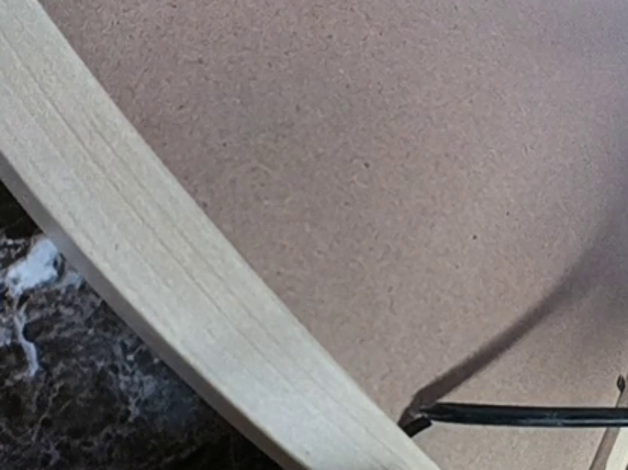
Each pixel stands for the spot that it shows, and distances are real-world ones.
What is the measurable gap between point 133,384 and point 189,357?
0.026 m

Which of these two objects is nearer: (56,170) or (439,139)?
(56,170)

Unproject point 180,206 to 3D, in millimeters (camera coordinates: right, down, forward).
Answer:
(-20, -4, 78)

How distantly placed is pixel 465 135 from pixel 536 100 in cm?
3.9

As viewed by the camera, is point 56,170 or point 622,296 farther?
point 622,296

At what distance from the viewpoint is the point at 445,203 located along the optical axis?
0.382 ft

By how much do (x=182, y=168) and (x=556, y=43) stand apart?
13.7 cm

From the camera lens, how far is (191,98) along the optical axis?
0.087 meters

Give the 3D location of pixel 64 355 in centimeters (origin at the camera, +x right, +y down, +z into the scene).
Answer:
(-4.6, 2.2, 8.7)

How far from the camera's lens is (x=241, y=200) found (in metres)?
0.090

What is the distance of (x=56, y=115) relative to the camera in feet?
0.225

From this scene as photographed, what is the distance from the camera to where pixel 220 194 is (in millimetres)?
88

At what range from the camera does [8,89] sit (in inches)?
2.55

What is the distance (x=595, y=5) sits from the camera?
181mm

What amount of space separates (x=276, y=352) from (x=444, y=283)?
48 mm

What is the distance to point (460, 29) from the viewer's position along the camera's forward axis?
128 mm

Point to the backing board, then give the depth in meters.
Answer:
[389,100], 0.111 meters

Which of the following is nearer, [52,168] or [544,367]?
[52,168]
